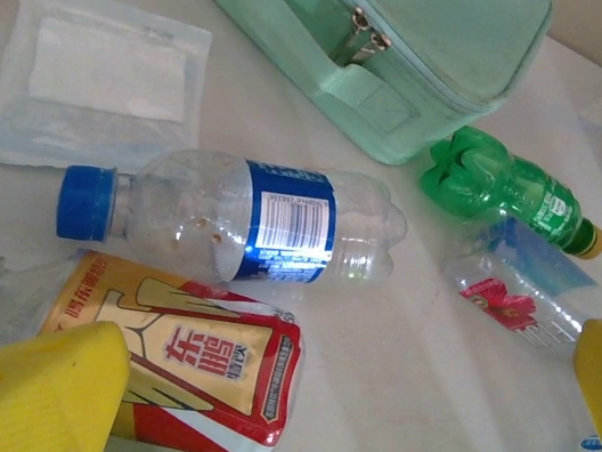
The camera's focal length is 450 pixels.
Of the blue label at 290,241 and the blue-capped bottle at 213,217, the narrower object in reality is the blue label.
Carrying the blue label at 290,241 to the green bottle at 474,178 means a horizontal move to the right in the frame.
Horizontal move in the image needed to bring the blue-capped bottle at 213,217 to the green bottle at 474,178: right.
With the green bottle at 474,178 as reference, camera depth of the blue-capped bottle at 213,217: closer.
